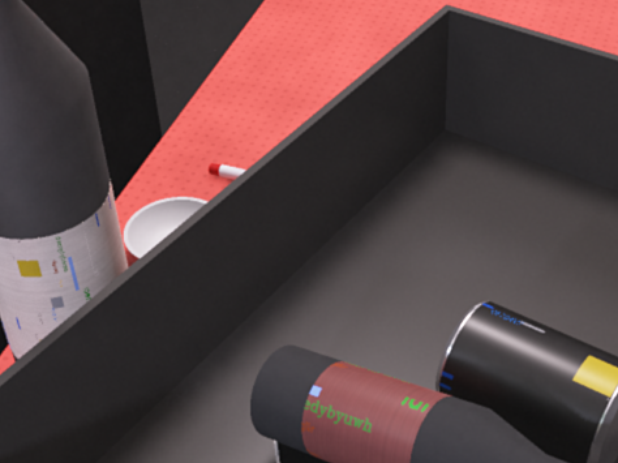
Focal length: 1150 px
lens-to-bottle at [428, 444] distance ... 0.629 meters
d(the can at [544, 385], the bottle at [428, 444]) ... 0.092 meters
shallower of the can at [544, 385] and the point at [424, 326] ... The can at [544, 385]
